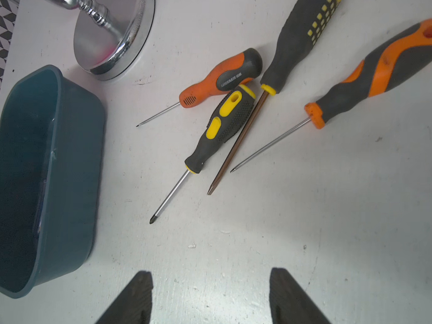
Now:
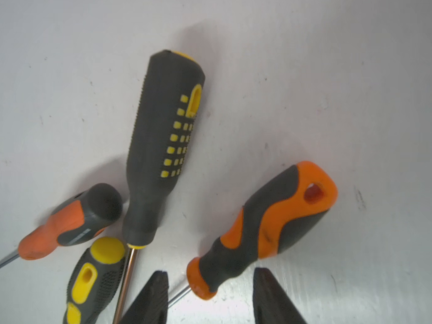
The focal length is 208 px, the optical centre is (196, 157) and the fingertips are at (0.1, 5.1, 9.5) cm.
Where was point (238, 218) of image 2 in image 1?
[359, 64]
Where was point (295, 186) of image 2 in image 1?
[416, 29]
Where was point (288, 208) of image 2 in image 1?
[408, 41]
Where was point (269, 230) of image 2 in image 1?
[388, 56]
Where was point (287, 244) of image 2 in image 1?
[397, 80]
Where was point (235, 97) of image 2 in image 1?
out of view
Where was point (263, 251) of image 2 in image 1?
[376, 82]
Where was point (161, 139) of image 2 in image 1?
[316, 7]
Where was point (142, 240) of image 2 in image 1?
[277, 84]
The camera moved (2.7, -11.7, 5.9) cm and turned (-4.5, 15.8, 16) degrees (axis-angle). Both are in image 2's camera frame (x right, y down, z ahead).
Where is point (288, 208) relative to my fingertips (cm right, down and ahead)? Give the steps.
Match in image 1: (408, 41)
Lens distortion: small
With the camera's turn undone = (408, 41) rotated by (4.5, -15.8, -16) degrees = (289, 2)
Parallax in y = 2 - 208 = -206 px
Pixels from centre = 2 - 157 = -155 px
Depth = (focal length × move down - pixels from centre × move ahead) / parallax = (208 × (-11.7) - (-155) × 5.9) / (-206) = (-2433.6 - (-914.5)) / (-206) = -1519.1 / (-206) = 7.4 cm
Right of the camera = (x - centre x) × depth / focal length = (288 - 196) × 7.4 / 208 = 3.3 cm
Down from the camera = (y - centre y) × depth / focal length = (208 - 157) × 7.4 / 208 = 1.8 cm
Offset = (right, down, depth) - fingertips = (3.3, 1.8, 7.4) - (0.1, 5.1, 9.5) = (3.2, -3.3, -2.1) cm
Would closing now pinch that exact spot? no
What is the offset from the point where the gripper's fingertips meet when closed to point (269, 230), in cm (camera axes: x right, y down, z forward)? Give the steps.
Match in image 1: (388, 56)
Lens distortion: small
With the camera's turn undone = (388, 56) rotated by (4.5, -15.8, -16) degrees = (277, 18)
Parallax in y = 18 - 230 = -212 px
Pixels from centre = 18 - 157 = -139 px
Depth = (focal length × move down - pixels from centre × move ahead) / parallax = (208 × (-11.7) - (-139) × 5.9) / (-212) = (-2433.6 - (-820.1)) / (-212) = -1613.5 / (-212) = 7.6 cm
Right of the camera ≈ 2.6 cm
Down from the camera ≈ 2.5 cm
Offset = (right, down, depth) - fingertips = (2.6, 2.5, 7.6) - (0.1, 5.1, 9.5) = (2.5, -2.6, -1.9) cm
Would closing now pinch that exact spot? no
